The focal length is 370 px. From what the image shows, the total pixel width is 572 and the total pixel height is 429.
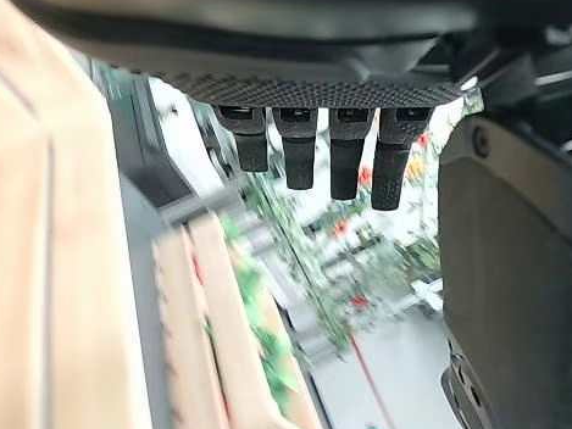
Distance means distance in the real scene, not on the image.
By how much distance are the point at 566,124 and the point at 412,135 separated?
2.88 inches

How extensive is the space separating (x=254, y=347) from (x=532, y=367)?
55.6 cm

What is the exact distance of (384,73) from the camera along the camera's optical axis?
0.06 metres

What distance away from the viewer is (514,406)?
7.0cm

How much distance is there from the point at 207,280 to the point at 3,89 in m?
0.41

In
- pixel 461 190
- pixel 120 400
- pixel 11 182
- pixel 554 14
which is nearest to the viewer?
pixel 554 14

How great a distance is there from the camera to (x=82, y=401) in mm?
255

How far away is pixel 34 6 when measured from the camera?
0.172ft

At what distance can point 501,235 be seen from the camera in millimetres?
61

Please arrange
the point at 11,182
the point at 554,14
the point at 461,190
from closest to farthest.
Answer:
the point at 554,14 < the point at 461,190 < the point at 11,182

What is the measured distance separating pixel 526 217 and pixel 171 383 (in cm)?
61.1

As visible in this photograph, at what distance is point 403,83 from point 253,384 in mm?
551

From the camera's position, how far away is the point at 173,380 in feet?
1.88

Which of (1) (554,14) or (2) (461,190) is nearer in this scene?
(1) (554,14)

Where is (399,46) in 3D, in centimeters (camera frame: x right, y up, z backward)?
(1.6, 2.4, -5.2)

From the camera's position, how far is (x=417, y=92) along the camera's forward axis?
0.07 metres

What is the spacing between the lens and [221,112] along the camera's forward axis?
0.11 metres

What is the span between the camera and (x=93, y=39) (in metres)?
0.06

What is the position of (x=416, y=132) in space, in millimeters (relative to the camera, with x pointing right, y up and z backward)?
(43, 27, -119)

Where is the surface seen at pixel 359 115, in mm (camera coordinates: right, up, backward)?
(23, 30, -112)

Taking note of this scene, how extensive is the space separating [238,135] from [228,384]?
1.633 ft

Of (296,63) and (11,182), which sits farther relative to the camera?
(11,182)
